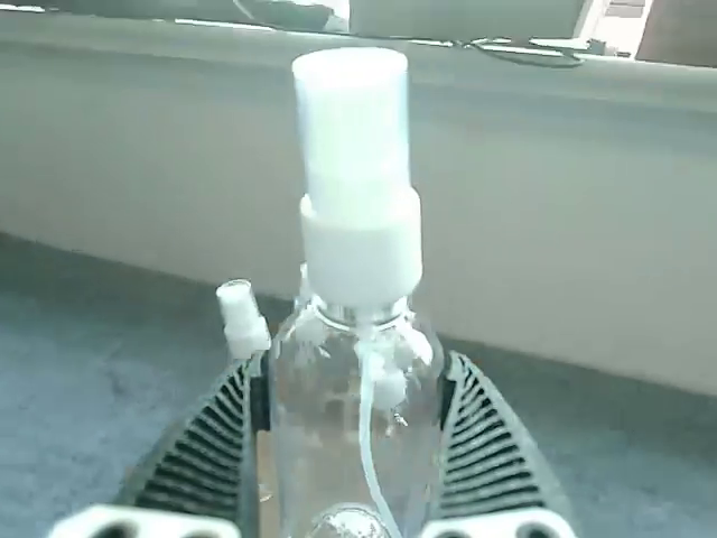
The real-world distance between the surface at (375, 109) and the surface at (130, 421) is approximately 14.0 inches.
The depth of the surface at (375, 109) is 3.1 inches.
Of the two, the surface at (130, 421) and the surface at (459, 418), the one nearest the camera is the surface at (459, 418).
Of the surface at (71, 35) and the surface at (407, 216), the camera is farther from the surface at (71, 35).
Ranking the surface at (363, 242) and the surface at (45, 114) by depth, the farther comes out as the surface at (45, 114).
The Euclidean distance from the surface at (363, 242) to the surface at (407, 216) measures 0.4 inches.
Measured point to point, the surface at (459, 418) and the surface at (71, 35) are 23.4 inches apart.
